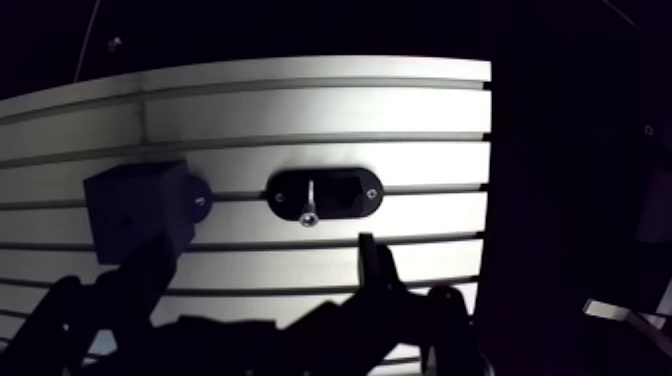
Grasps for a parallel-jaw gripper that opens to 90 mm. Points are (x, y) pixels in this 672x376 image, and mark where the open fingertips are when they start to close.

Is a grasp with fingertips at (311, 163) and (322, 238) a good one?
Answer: Yes

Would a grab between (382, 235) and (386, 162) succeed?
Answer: No

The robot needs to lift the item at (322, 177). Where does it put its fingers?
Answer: [[322, 238], [328, 160]]

